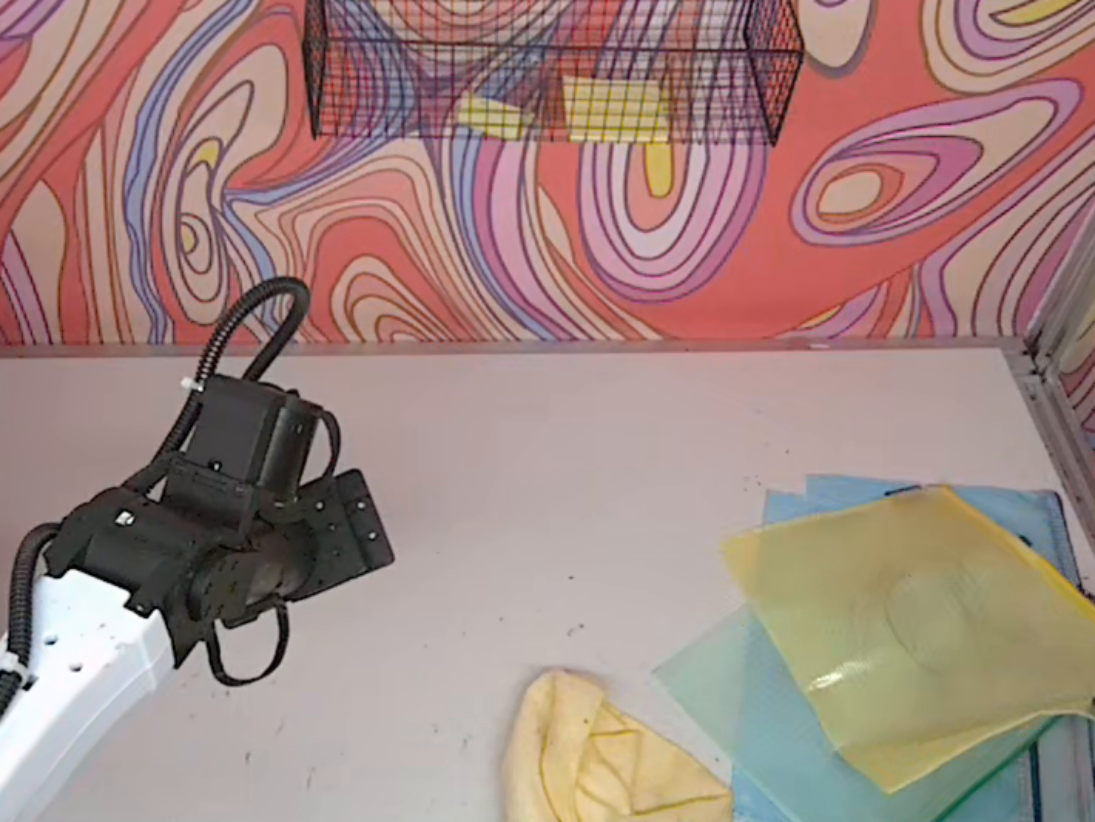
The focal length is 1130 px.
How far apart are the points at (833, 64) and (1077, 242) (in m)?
0.36
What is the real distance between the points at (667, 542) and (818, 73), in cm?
45.2
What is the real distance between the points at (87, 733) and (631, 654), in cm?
59.0
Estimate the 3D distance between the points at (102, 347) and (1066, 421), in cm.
106.3
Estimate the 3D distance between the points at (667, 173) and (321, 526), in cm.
59.9
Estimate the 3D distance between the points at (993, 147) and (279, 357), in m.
0.77
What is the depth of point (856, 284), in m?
1.22
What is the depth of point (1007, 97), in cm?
104.8
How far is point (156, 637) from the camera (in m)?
0.52
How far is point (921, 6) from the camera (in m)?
0.99
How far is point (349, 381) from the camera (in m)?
1.25
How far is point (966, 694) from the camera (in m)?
0.93
